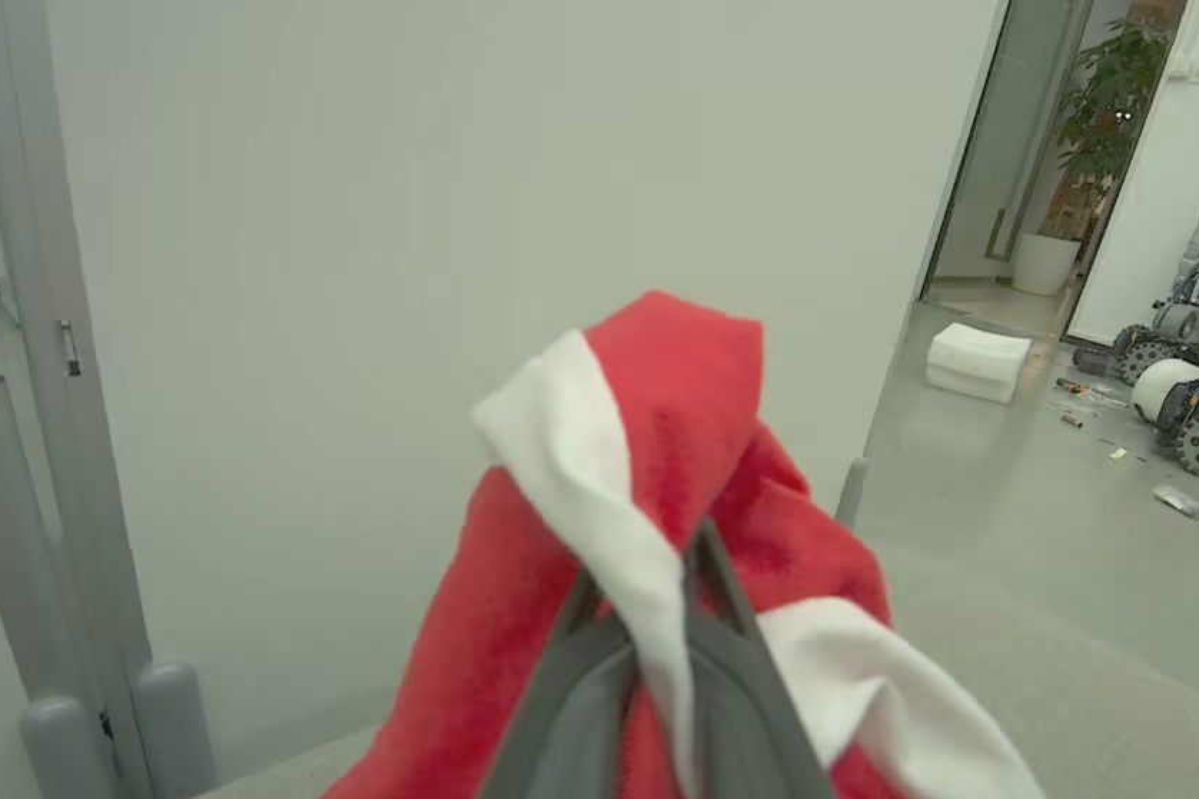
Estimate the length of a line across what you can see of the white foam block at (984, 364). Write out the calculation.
True size: about 30.2 cm
Endpoints: (927, 352), (1019, 372)
Size in the image = sqrt((1019 - 927)^2 + (372 - 352)^2) = 94 px
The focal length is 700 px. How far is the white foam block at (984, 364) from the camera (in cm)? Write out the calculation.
Distance = focal length * true size / size in the image = 700 * 30.2 / 94 = 224.9 cm
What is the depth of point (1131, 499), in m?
1.988
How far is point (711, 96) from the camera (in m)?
0.619
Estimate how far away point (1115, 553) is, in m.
1.690
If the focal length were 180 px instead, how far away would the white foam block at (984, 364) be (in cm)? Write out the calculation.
Distance = focal length * true size / size in the image = 180 * 30.2 / 94 = 57.8 cm
